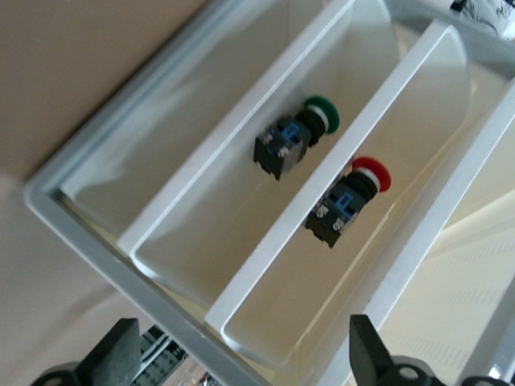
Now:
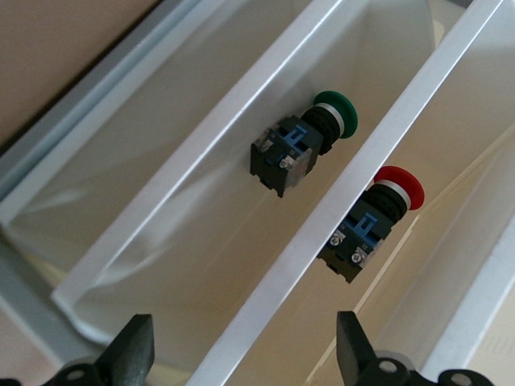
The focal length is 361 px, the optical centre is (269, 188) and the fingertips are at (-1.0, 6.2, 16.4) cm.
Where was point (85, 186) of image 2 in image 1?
[130, 168]
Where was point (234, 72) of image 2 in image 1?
[242, 80]
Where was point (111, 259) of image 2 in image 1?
[159, 219]
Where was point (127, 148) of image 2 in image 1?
[160, 139]
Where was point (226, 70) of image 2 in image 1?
[236, 79]
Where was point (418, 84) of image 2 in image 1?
[382, 93]
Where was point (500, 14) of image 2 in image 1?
[444, 42]
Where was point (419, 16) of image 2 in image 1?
[387, 39]
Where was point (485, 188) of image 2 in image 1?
[435, 174]
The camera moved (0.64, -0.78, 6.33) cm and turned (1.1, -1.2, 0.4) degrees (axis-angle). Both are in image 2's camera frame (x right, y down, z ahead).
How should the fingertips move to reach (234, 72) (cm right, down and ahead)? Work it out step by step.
Match in image 1: (242, 80)
Lens distortion: small
Corrected for the turn = (242, 80) rotated by (-1.1, 1.2, -0.4) degrees = (249, 88)
Shift in y = 88 - 72 = 16 px
Pixels from centre = 88 - 188 = -100 px
Depth = (focal length * move down - pixels from centre * move ahead) / shift = (361 * (-0.78) - (-100) * 6.33) / 16 = (-281.58 - (-633)) / 16 = 351.42 / 16 = 22.0 cm
Right of the camera = (x - centre x) * depth / focal length = (234 - 269) * 22.0 / 361 = -2.1 cm
Down from the camera = (y - centre y) * depth / focal length = (72 - 188) * 22.0 / 361 = -7.1 cm
Offset = (right, down, depth) - fingertips = (-2.1, -7.1, 22.0) - (-1.0, 6.2, 16.4) = (-1.1, -13.3, 5.6) cm
Between the fingers? no
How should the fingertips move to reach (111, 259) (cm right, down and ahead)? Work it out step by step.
Match in image 1: (159, 219)
Lens distortion: small
Corrected for the turn = (159, 219) rotated by (-1.1, 1.2, -0.4) degrees = (167, 227)
Shift in x = 167 - 111 = 56 px
Pixels from centre = 167 - 269 = -102 px
Depth = (focal length * move right - pixels from centre * move ahead) / shift = (361 * 0.64 - (-102) * 6.33) / 56 = (231.04 - (-645.66)) / 56 = 876.7 / 56 = 15.7 cm
Right of the camera = (x - centre x) * depth / focal length = (111 - 269) * 15.7 / 361 = -6.9 cm
Down from the camera = (y - centre y) * depth / focal length = (259 - 188) * 15.7 / 361 = 3.1 cm
Offset = (right, down, depth) - fingertips = (-6.9, 3.1, 15.7) - (-1.0, 6.2, 16.4) = (-5.9, -3.1, -0.7) cm
Between the fingers? no
